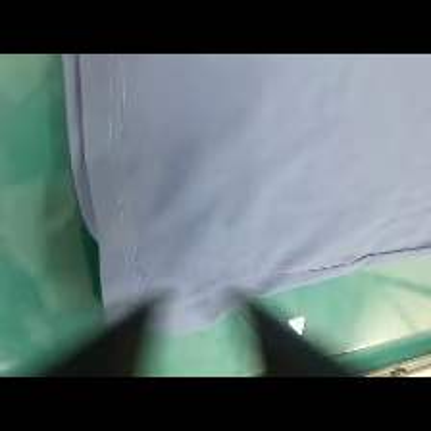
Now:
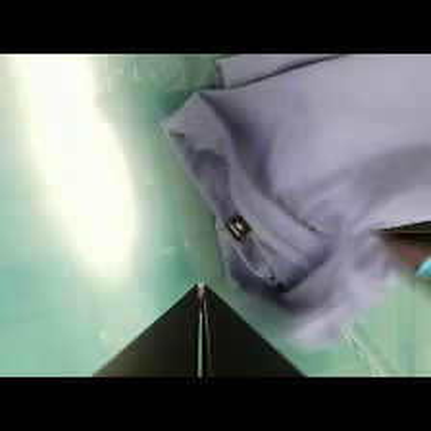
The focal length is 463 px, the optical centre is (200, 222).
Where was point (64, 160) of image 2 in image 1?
out of view
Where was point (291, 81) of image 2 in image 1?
out of view
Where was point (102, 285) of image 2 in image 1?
out of view
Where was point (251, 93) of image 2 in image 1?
out of view
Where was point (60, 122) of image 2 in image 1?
out of view
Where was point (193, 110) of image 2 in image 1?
out of view
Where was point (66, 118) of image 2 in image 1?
out of view
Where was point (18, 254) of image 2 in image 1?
out of view
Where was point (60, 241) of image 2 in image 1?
out of view
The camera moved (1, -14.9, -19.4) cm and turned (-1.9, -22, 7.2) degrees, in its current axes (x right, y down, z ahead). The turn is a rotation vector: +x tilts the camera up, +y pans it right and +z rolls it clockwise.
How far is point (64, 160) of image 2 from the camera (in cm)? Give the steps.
In image 1: out of view, so can't triangulate
Depth by eye ≈ 34.6 cm
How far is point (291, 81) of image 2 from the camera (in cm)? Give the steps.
In image 1: out of view, so can't triangulate
Depth by eye ≈ 33.1 cm
